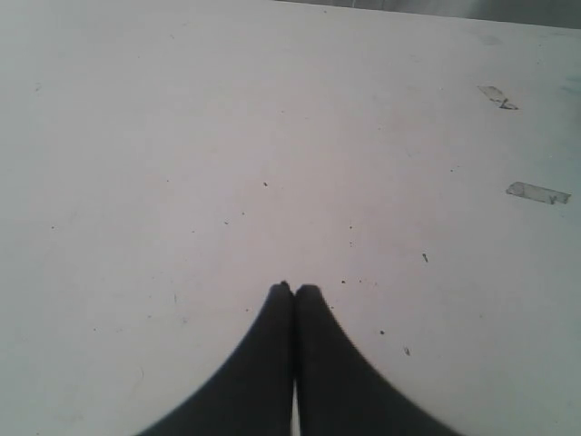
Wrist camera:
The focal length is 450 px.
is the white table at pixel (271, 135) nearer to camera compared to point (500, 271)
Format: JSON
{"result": false}
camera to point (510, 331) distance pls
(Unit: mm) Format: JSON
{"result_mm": 266}
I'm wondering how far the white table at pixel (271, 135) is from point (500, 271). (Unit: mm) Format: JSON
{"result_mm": 216}
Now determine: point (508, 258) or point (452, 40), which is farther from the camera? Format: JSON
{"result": "point (452, 40)"}
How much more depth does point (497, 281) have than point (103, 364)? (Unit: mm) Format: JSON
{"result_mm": 69}
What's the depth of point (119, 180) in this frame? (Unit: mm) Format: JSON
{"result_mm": 337}
